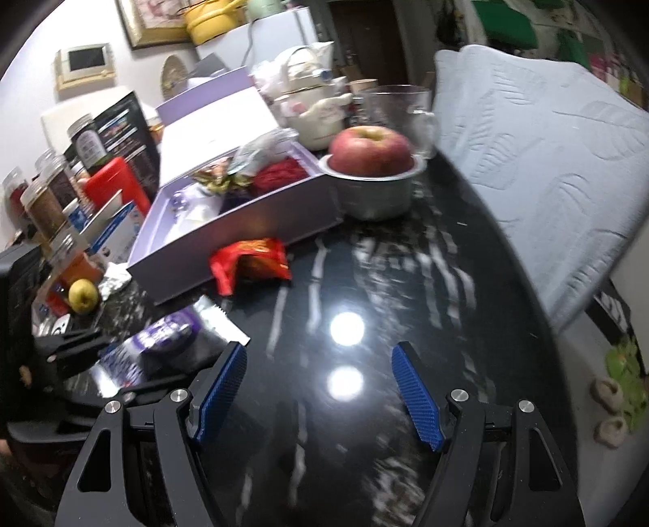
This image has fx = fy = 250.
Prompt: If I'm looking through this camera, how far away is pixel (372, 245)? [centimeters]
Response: About 21.8 cm.

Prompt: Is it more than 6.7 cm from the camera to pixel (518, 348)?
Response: yes

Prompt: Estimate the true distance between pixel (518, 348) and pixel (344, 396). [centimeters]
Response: About 12.2 cm, straight-line.

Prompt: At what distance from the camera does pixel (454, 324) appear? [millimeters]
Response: 151 mm or so.

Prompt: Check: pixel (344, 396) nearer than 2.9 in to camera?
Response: no

